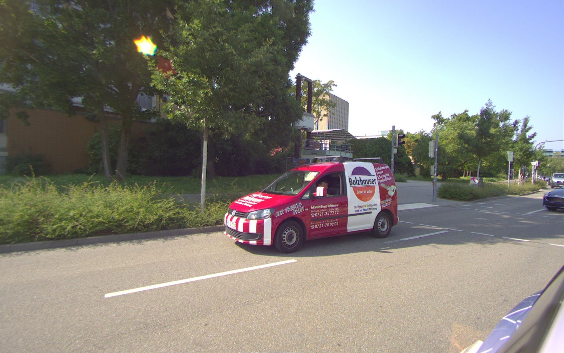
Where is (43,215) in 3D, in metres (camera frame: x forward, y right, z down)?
(5.97, -4.81, 0.84)

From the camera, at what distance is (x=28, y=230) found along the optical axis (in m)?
5.72

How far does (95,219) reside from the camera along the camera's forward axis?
244 inches

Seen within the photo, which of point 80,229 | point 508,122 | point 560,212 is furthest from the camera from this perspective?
point 508,122

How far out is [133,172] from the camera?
2252cm

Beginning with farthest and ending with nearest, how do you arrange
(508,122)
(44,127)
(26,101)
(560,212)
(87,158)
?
(508,122), (87,158), (44,127), (26,101), (560,212)

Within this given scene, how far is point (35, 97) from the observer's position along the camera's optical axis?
41.5ft

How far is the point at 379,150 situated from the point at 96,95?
38475 mm

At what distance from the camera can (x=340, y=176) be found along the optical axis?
6912 mm

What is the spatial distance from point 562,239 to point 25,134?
1076 inches

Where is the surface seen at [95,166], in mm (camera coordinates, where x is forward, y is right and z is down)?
(21810, -13633, -456)

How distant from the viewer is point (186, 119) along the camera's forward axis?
8239 millimetres

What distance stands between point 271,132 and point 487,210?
11.1 metres

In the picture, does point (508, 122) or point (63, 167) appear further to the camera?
point (508, 122)

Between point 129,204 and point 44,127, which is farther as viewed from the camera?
point 44,127

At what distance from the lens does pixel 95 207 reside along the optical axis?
6.14 meters

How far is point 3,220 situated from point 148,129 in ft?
67.5

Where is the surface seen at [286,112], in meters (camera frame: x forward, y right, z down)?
(17.60, 0.52, -3.52)

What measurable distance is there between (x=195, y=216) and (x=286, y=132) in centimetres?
1075

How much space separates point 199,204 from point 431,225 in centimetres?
667

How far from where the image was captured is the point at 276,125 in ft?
56.2

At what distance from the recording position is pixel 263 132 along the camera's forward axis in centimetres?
1658

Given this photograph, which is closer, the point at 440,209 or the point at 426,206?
the point at 440,209
